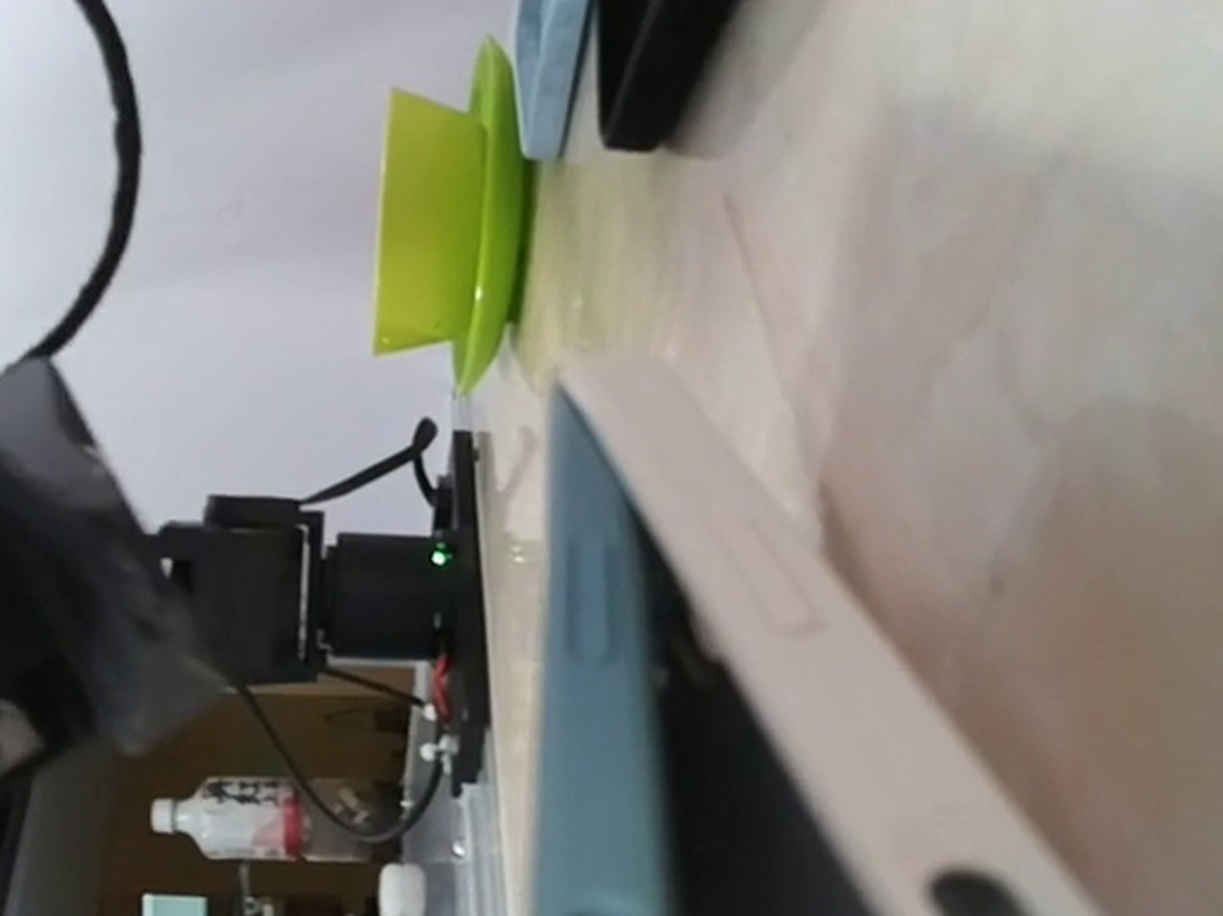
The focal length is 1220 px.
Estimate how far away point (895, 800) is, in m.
0.070
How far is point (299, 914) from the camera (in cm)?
443.9
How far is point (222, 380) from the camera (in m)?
0.757
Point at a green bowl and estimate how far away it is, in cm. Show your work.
Pixel: (437, 146)
Endpoints: (424, 344), (437, 104)
Span in the image = sqrt((437 - 424)^2 + (344 - 104)^2) = 240 px
Real span ≈ 9.8 cm
Depth = focal length * real span / span in the image = 1220 * 9.8 / 240 = 49.8 cm
